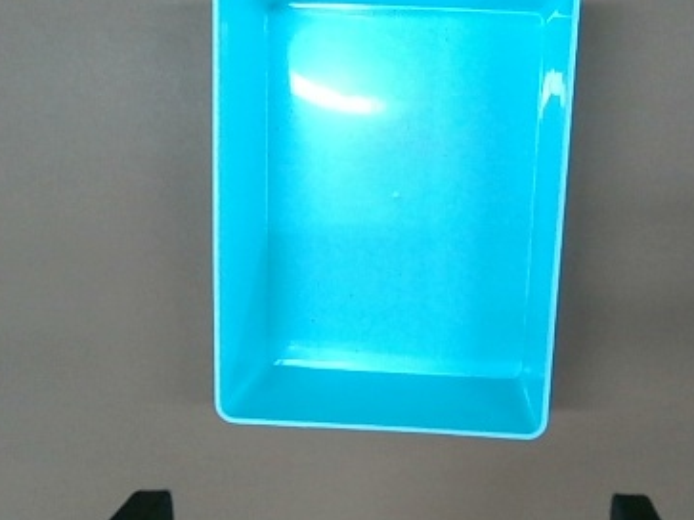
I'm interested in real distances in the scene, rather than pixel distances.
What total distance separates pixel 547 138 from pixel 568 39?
8.4 centimetres

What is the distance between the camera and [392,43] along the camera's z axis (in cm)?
58.8

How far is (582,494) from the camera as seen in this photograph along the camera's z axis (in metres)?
0.633

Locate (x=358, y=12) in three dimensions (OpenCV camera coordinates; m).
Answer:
(0.010, -0.196, 0.587)

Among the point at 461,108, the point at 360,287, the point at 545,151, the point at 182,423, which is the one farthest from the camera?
the point at 182,423

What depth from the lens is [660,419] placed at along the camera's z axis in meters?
0.611

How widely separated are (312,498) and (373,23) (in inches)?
16.17

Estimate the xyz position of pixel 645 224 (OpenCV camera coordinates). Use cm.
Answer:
(24.5, -2.9, 58.3)

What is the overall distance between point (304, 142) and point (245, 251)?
0.336ft

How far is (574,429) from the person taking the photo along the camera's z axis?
0.623 meters

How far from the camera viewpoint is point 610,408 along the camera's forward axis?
61.6cm

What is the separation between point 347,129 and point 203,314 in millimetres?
201

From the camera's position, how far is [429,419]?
55.0 centimetres

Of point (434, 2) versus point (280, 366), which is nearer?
point (434, 2)

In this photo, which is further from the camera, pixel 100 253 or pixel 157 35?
pixel 100 253

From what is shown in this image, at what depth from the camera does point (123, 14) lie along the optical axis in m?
0.614

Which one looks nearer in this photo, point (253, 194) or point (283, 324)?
point (253, 194)

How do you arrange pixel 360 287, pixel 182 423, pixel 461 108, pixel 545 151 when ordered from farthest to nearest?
pixel 182 423, pixel 360 287, pixel 461 108, pixel 545 151

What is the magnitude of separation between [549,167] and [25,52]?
430 millimetres

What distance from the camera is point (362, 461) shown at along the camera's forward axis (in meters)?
0.656

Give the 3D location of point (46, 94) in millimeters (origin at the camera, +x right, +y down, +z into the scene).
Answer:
(-242, -135, 635)

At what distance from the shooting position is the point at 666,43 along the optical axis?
1.824 ft

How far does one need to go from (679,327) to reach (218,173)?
1.283ft
